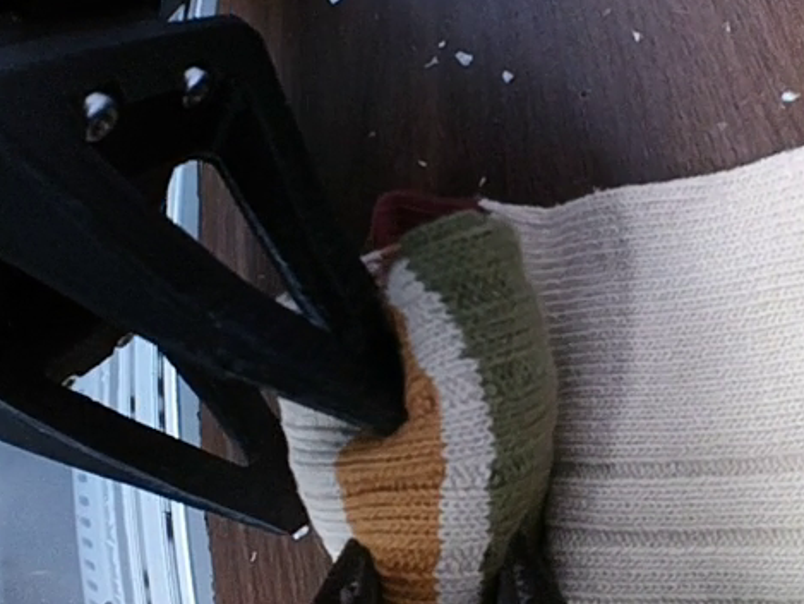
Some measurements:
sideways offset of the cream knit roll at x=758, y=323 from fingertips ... 5.1 centimeters right
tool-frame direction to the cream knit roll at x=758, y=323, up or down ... up
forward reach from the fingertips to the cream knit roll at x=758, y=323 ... 0.8 centimeters
